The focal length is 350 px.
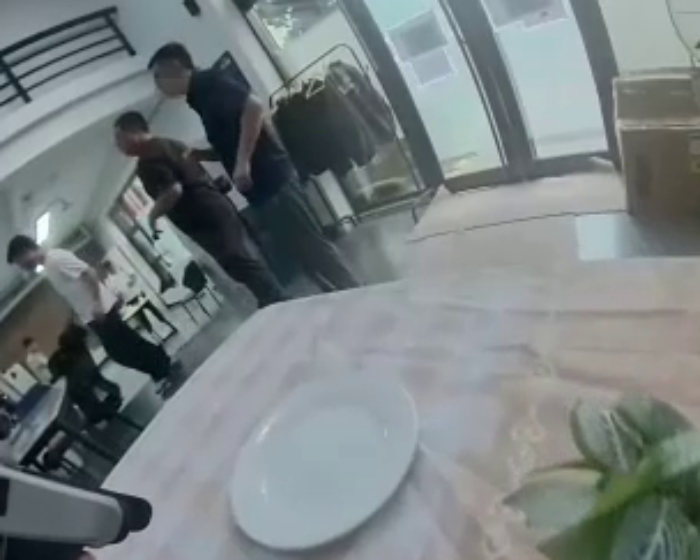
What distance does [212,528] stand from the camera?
0.654 feet

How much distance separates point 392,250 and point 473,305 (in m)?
2.43

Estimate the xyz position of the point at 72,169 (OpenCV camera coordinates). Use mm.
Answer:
(-3064, -1475, 3434)

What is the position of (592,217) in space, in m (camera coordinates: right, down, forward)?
(1.422, -0.453, 1.896)

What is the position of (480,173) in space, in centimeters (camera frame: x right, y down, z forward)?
(112.4, -97.2, 306.4)

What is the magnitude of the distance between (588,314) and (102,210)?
20.148 feet

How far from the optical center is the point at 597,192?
7.093 ft

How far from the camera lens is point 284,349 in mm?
401

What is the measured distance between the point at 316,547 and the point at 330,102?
303.2 centimetres

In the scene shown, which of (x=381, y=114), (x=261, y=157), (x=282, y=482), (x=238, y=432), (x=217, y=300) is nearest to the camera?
(x=282, y=482)

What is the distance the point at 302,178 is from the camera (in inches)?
129.28

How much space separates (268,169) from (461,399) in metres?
1.72

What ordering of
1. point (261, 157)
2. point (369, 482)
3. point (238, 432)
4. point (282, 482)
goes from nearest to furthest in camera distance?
1. point (369, 482)
2. point (282, 482)
3. point (238, 432)
4. point (261, 157)

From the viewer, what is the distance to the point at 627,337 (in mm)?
197

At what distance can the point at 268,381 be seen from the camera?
1.158 ft

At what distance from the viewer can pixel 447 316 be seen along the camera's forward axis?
1.013 feet

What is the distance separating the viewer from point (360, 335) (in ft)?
1.14

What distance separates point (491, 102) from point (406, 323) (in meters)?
2.97

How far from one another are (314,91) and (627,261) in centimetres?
298.3

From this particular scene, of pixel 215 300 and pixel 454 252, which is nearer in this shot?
pixel 454 252

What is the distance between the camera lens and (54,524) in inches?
4.01

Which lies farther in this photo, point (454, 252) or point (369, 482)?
point (454, 252)

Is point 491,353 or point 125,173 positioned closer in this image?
point 491,353
